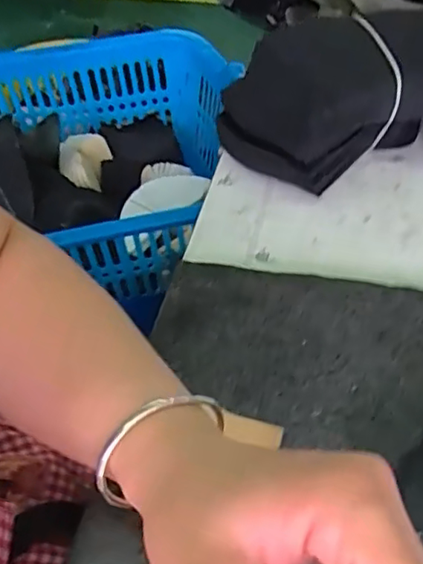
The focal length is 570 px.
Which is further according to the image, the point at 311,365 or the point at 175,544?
the point at 311,365

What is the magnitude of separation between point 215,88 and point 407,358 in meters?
0.611

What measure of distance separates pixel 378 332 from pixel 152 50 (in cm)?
69.1

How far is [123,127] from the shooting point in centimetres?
95.1

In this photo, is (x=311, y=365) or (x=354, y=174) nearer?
(x=311, y=365)

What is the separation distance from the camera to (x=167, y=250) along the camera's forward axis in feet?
2.430

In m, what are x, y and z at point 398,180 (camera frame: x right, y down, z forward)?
(0.173, -0.090, 0.529)

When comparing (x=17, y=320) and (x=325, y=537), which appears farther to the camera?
(x=17, y=320)

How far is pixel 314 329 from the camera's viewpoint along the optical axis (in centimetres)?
40.0

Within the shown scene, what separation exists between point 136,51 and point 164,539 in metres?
0.860

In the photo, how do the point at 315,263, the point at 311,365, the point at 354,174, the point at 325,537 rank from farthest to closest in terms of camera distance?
the point at 354,174 > the point at 315,263 > the point at 311,365 > the point at 325,537

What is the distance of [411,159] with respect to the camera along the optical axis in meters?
0.556

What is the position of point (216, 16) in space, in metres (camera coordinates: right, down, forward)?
(0.034, -1.011, 2.403)

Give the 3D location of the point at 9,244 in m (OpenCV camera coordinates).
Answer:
(-0.108, -0.018, 0.326)

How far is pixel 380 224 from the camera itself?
498 millimetres

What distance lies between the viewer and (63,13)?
254.2cm

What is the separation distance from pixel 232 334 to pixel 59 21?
8.236ft

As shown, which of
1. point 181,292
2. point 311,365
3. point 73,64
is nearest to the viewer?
point 311,365

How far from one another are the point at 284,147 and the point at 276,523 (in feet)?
1.268

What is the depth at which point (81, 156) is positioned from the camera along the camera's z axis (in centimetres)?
89.5

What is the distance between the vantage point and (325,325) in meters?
0.403

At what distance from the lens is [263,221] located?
511mm

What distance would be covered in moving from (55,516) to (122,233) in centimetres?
36.4
